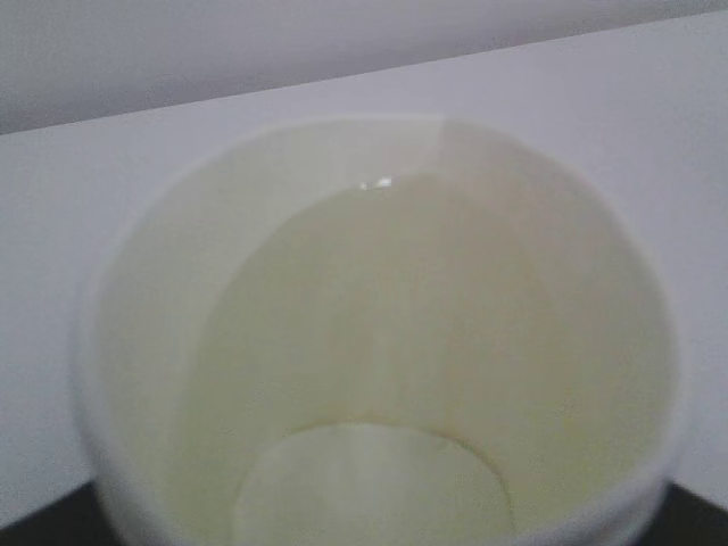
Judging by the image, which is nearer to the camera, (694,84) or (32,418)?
(32,418)

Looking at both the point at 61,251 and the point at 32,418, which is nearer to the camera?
the point at 32,418

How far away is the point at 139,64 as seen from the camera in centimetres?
33.5

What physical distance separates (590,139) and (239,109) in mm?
187

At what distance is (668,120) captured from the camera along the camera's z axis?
0.900 ft

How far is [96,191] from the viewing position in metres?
0.265

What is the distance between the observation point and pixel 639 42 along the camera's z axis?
1.142ft

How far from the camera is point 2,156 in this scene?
0.978 feet

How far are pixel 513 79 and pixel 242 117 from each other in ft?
0.509

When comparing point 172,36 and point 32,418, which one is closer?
point 32,418

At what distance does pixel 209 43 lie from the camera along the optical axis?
1.102 feet

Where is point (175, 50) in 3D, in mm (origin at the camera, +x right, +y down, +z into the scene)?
(-112, -121, 334)

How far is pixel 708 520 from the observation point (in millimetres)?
65

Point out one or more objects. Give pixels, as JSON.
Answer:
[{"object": "paper cup", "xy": [375, 340]}]

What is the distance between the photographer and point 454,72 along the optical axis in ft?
1.103

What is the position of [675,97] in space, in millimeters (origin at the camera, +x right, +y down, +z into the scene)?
(161, -81, 292)

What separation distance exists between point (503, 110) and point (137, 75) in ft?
0.713
